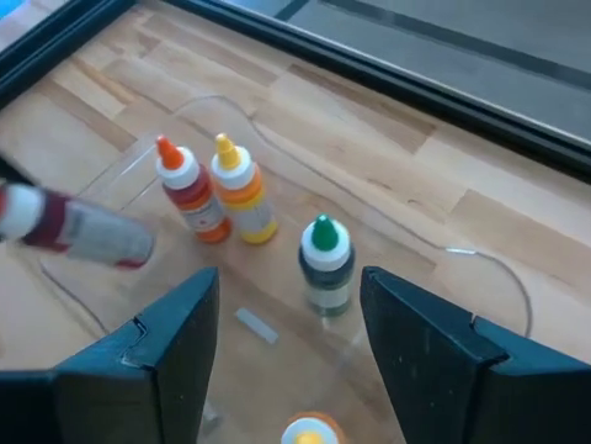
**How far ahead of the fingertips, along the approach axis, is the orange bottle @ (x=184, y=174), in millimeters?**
172 millimeters

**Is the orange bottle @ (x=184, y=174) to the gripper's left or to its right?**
left

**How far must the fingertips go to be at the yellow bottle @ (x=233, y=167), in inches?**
6.5 inches

